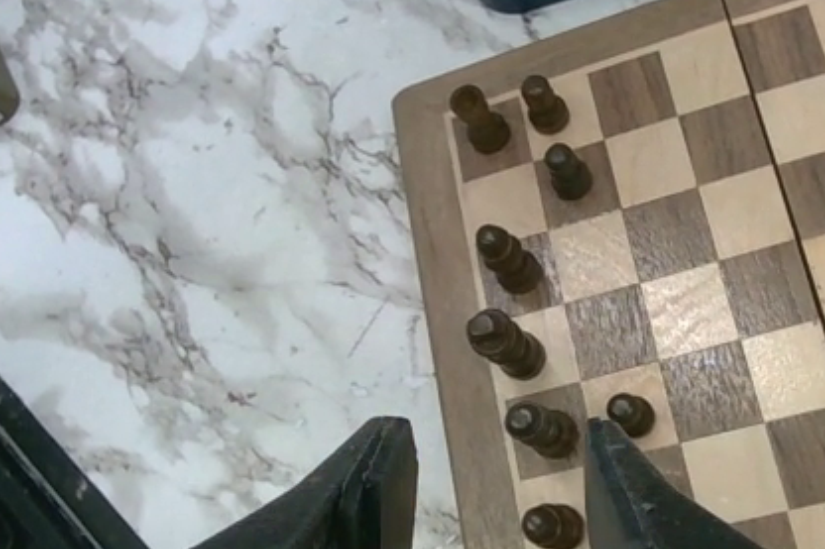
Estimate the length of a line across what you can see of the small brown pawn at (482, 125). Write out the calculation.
Physical span ≈ 3.1 cm
Edges: (455, 89), (500, 150)
Apparent span = √((500 - 455)² + (150 - 89)²) = 76 px
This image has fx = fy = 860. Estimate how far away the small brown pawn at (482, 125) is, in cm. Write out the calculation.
Depth = focal length · physical span / apparent span = 860 · 3.1 / 76 = 35.1 cm
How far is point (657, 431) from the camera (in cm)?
30.8
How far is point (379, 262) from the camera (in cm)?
38.2
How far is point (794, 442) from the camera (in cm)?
29.4
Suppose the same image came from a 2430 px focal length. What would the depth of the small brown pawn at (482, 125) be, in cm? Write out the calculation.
Depth = focal length · physical span / apparent span = 2430 · 3.1 / 76 = 99.1 cm
